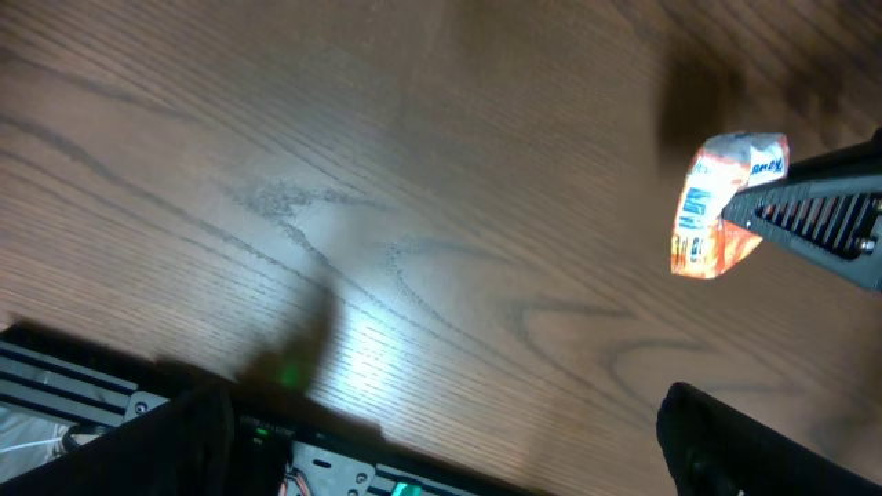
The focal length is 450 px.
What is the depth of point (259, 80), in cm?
29.9
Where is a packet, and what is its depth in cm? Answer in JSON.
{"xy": [742, 159], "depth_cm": 22.3}
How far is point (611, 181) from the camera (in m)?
0.34
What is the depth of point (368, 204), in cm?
33.1
